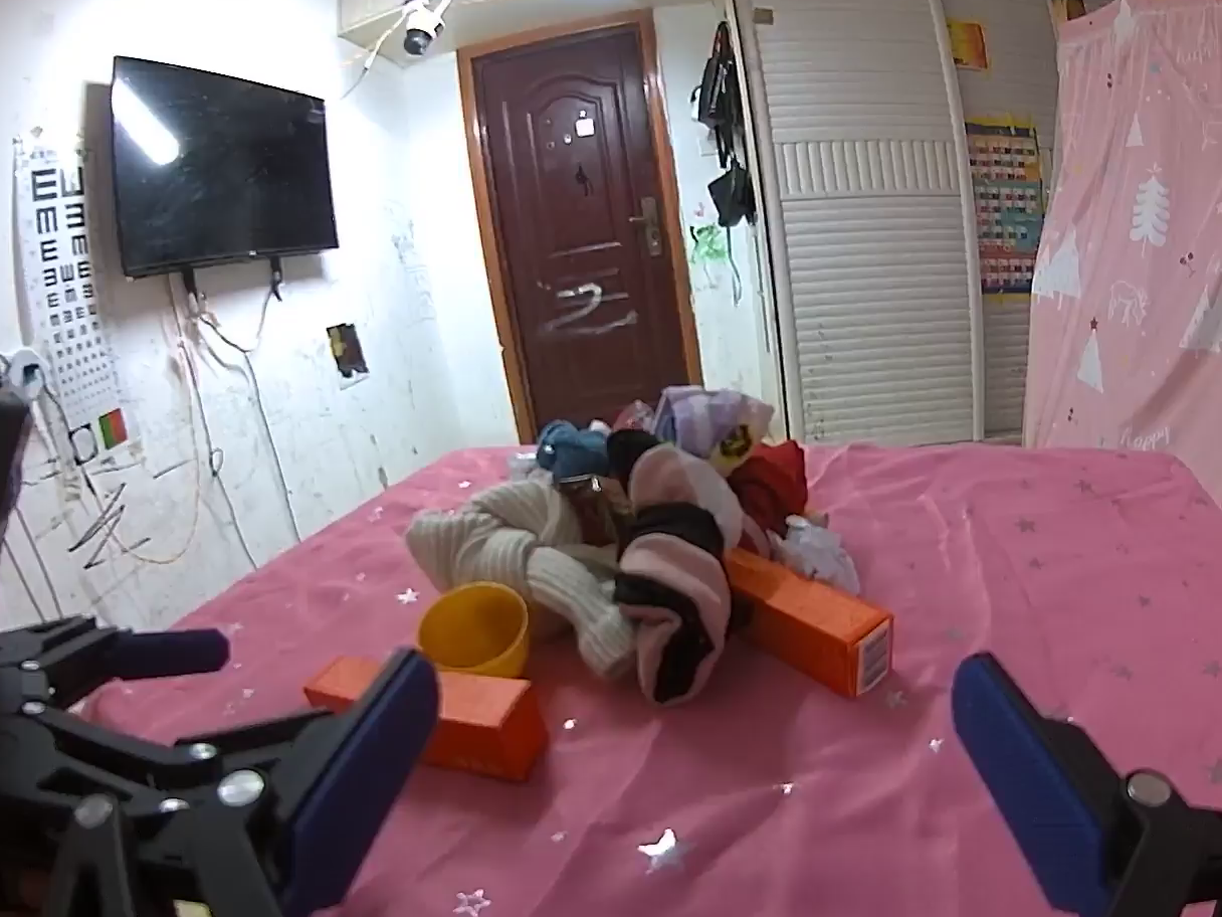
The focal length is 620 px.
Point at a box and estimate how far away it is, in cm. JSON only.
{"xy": [820, 629], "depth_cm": 19.4}
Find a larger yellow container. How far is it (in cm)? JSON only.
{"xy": [473, 629], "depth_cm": 22.0}
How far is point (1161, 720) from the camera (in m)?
0.148
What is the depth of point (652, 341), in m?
2.776
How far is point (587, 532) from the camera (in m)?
0.261
